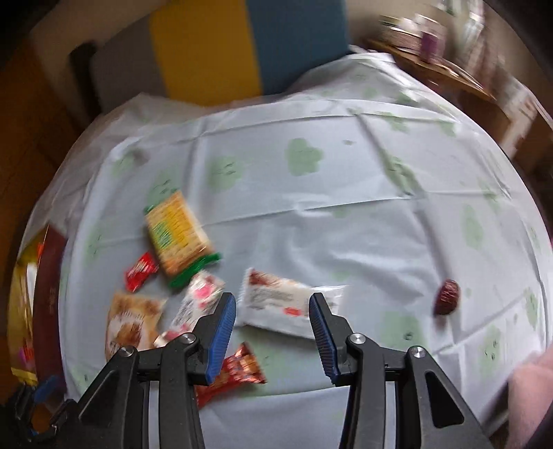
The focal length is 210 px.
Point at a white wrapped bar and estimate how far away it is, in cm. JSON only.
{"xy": [280, 304], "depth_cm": 15.9}
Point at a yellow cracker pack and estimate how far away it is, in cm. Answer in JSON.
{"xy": [176, 233], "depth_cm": 19.3}
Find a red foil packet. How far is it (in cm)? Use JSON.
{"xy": [238, 365], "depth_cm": 13.6}
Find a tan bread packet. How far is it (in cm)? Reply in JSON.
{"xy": [133, 321], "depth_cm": 15.2}
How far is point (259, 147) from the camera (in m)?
0.26
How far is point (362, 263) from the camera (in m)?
0.17
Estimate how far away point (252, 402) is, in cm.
13.2
